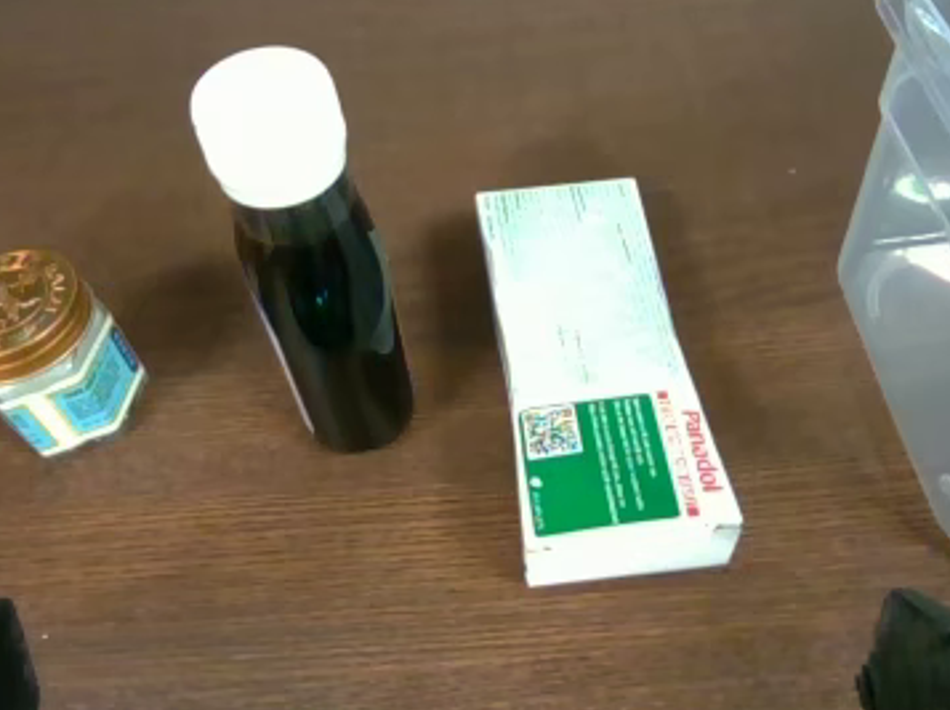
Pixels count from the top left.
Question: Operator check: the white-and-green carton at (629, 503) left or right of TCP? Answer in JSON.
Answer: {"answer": "right"}

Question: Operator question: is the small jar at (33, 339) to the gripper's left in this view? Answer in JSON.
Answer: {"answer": true}

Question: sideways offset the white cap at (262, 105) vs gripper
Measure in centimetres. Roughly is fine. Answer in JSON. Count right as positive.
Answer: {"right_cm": -4}

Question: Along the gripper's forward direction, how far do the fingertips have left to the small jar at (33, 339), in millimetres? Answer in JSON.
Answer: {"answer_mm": 130}

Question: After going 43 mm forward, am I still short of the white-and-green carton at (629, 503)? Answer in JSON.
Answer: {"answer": true}

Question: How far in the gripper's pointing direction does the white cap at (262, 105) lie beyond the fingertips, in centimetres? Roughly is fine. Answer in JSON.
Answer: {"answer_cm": 11}

